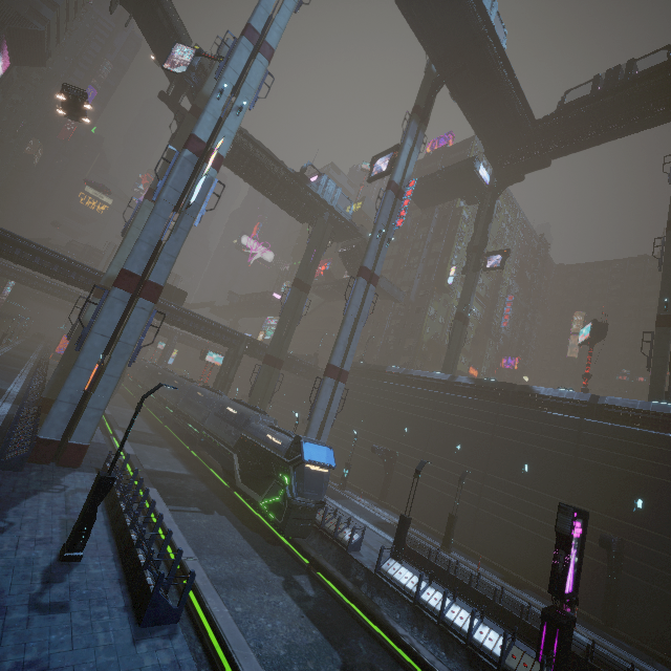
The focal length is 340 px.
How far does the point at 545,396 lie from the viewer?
27.5m

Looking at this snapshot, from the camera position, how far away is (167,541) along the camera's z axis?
11.1m

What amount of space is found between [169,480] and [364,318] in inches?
746

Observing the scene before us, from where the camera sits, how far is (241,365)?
6831 cm

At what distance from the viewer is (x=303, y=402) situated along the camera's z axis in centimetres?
4953

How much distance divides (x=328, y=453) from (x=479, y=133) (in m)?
38.9

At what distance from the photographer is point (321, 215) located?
41062mm

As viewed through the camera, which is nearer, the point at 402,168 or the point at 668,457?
the point at 668,457

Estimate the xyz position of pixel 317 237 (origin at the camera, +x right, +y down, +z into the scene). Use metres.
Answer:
(-2.11, -11.28, 38.59)

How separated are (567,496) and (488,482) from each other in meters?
5.50

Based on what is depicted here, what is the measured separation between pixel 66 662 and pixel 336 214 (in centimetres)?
4216

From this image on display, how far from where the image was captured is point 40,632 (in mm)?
7465

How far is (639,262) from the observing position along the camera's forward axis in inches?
3044

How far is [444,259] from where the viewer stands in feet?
182

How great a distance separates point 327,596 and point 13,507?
501 inches

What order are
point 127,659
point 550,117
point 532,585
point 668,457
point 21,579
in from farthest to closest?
point 550,117
point 532,585
point 668,457
point 21,579
point 127,659

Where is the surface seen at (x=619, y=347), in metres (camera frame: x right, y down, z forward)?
(62.45, 2.65, 73.88)

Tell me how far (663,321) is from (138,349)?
38181 millimetres

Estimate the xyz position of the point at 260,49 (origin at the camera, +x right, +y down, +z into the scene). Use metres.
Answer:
(-4.96, -18.89, 22.19)

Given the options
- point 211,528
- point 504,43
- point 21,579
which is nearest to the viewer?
point 21,579

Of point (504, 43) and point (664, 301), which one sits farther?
point (504, 43)

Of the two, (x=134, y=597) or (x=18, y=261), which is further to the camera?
(x=18, y=261)

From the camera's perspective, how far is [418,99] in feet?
109
